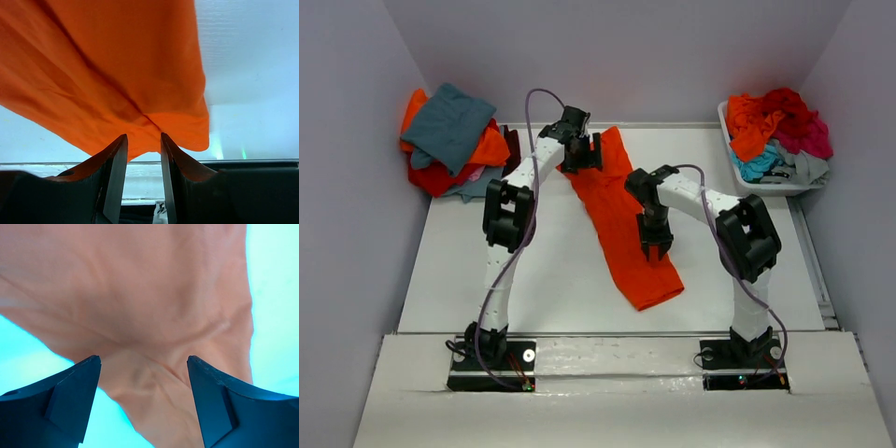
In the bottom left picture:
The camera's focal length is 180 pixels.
Input: Can you estimate how far the cloth seen at column 140, row 294 is from the spot at pixel column 48, row 311?
1: 7.9 centimeters 2: 4.8 centimeters 3: 2.9 centimeters
Output: 1
Input: Please identify which of the spot at pixel column 249, row 279 and the cloth seen at column 140, row 294 is nearest the camera.
1: the cloth seen at column 140, row 294 2: the spot at pixel column 249, row 279
Output: 1
Input: Is the spot at pixel column 134, row 327 farther from the camera than the spot at pixel column 81, row 240, or is it the other way around?
1: the spot at pixel column 134, row 327 2: the spot at pixel column 81, row 240
Output: 1
Input: Identify the one closer to the camera: the spot at pixel column 48, row 311 or the spot at pixel column 149, row 436.
1: the spot at pixel column 48, row 311 2: the spot at pixel column 149, row 436
Output: 1
Input: Estimate the camera's range to the spot at pixel column 262, row 360.
1: 13.5 centimeters 2: 24.9 centimeters
Output: 2
